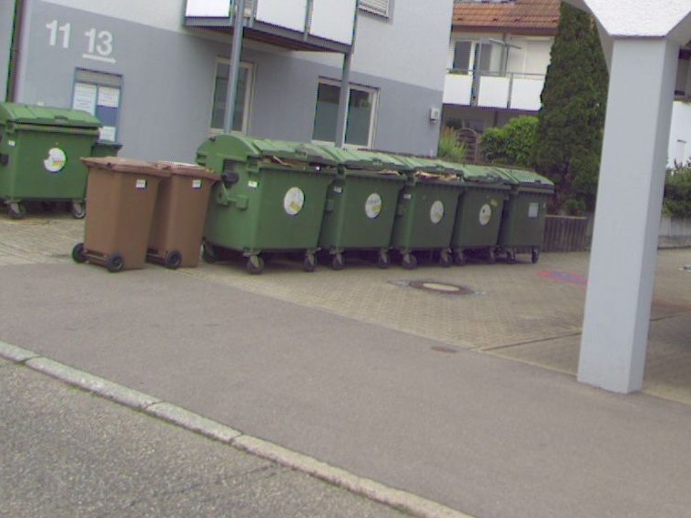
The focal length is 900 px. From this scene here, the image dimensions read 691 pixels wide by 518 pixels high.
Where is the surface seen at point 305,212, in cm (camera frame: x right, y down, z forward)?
(-42, -51, 1042)

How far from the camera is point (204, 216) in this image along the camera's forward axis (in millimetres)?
10009

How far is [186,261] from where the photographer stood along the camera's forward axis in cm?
994

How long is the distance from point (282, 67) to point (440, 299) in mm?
7937

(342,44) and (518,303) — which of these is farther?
(342,44)

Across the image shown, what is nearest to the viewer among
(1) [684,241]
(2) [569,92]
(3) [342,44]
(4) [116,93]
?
(4) [116,93]

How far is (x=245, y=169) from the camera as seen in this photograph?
10.00 metres

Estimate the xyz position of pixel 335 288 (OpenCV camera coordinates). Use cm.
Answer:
(-8, 29, 989)

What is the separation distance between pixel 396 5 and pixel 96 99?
23.9ft

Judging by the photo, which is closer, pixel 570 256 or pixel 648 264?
pixel 648 264

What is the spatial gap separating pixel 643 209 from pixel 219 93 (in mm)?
10934

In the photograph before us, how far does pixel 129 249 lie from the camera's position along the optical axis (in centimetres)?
940

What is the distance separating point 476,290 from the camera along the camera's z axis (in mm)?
10870

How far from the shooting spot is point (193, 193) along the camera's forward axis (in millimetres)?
9843

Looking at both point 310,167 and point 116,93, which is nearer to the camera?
point 310,167

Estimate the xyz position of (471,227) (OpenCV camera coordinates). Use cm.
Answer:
(184, -44, 1303)

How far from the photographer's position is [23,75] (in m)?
13.2

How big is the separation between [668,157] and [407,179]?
5.77 meters

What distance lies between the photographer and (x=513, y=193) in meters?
13.9

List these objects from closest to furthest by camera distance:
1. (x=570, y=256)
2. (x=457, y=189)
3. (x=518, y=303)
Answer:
1. (x=518, y=303)
2. (x=457, y=189)
3. (x=570, y=256)

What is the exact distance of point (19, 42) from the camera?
13.2 m

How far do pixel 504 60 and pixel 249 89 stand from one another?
16.6 meters

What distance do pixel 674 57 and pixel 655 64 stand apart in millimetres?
177
